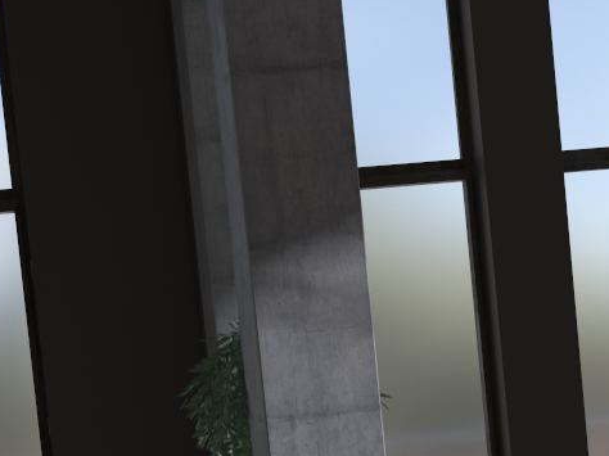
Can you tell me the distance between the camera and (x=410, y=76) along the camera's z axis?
7.43 meters

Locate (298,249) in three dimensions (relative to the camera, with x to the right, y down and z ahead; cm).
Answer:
(-2, 9, 481)

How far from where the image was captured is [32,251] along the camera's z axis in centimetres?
623

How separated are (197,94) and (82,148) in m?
0.80

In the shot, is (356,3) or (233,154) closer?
(233,154)

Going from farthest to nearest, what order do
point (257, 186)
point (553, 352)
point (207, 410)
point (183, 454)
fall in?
point (553, 352)
point (183, 454)
point (207, 410)
point (257, 186)

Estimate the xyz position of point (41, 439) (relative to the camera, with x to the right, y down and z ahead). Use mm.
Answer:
(-1505, 1192, 6304)

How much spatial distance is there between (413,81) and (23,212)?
2563 millimetres

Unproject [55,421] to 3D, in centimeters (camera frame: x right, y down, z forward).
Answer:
(-137, 105, 610)

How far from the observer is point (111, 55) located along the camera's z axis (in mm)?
6504

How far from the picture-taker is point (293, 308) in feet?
15.6

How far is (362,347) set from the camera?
4804 millimetres

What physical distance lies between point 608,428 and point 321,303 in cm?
331

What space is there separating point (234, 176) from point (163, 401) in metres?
1.81

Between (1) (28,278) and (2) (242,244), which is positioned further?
(1) (28,278)

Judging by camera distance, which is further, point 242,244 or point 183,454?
point 183,454

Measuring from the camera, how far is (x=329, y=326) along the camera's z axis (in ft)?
15.7

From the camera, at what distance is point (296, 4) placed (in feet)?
16.3

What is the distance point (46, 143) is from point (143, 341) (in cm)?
121

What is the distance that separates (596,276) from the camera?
7.49 m

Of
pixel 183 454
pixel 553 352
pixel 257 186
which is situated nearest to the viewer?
pixel 257 186

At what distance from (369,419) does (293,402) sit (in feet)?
1.10

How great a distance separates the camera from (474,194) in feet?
24.1
